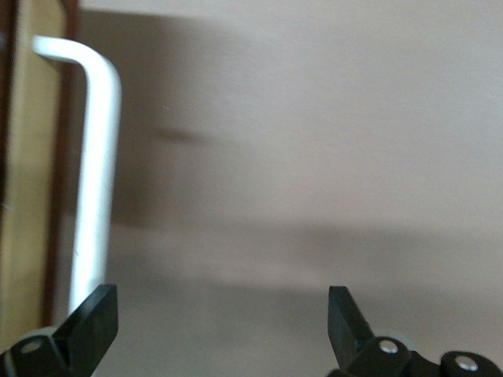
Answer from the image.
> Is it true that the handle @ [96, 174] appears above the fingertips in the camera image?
Yes.
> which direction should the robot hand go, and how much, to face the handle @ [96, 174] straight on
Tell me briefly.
Just 59 millimeters to the left and 55 millimeters up.
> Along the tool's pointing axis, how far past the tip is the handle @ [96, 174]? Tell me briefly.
About 6 millimeters along the axis.
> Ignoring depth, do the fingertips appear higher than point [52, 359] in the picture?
Yes.
